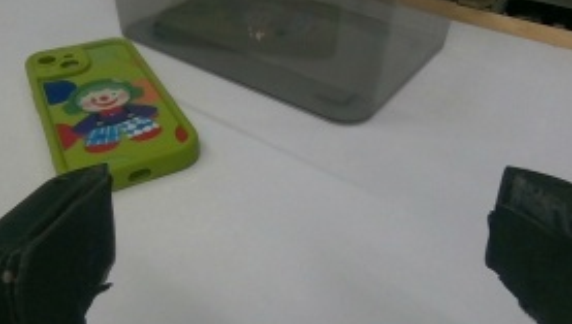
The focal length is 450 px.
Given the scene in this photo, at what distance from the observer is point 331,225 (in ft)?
0.709

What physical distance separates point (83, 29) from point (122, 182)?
0.678 feet

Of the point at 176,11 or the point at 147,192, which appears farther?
the point at 176,11

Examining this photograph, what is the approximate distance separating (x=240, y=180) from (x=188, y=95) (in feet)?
0.298

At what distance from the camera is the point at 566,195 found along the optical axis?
0.257 feet

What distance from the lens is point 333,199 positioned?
0.755ft

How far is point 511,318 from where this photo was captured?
0.184 metres

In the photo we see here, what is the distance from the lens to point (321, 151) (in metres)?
0.259

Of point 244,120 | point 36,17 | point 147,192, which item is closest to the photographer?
point 147,192

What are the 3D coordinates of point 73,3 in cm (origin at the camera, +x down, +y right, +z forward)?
(-15.1, -20.2, 41.3)

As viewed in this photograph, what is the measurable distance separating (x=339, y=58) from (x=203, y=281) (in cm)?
14.2

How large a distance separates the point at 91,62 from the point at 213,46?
8.6 centimetres

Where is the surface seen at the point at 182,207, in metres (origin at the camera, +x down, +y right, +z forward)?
(0.023, -0.051, 0.220)

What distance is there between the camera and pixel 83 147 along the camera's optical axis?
0.765 ft

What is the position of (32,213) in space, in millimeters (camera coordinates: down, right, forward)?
(8, -40, 69)

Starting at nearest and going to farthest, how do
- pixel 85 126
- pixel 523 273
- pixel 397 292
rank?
pixel 523 273, pixel 397 292, pixel 85 126

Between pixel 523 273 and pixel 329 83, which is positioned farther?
pixel 329 83

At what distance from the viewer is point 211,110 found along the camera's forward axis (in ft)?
0.938

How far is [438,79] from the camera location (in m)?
0.330

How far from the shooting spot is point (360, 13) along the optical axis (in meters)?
0.235

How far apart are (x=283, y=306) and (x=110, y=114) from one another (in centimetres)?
15.3

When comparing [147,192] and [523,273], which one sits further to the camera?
[147,192]

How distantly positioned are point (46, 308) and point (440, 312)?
0.159 m
